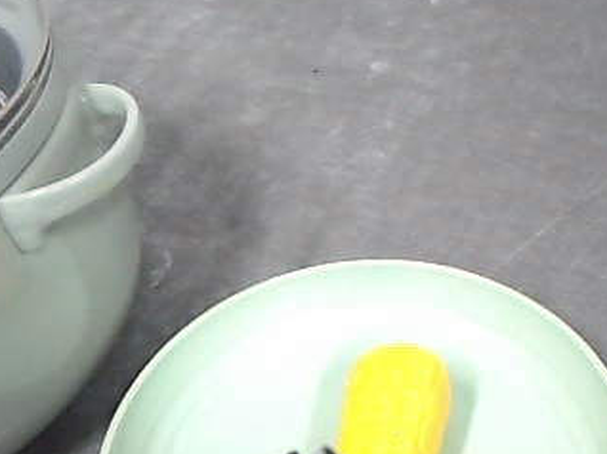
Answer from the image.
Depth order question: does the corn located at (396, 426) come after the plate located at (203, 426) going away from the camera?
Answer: No
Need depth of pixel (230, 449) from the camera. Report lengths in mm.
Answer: 348
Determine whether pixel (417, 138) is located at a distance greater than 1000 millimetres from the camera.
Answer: No
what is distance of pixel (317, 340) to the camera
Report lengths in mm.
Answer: 379
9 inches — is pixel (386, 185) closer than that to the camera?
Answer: No
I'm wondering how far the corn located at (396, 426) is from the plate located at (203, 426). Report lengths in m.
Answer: 0.094
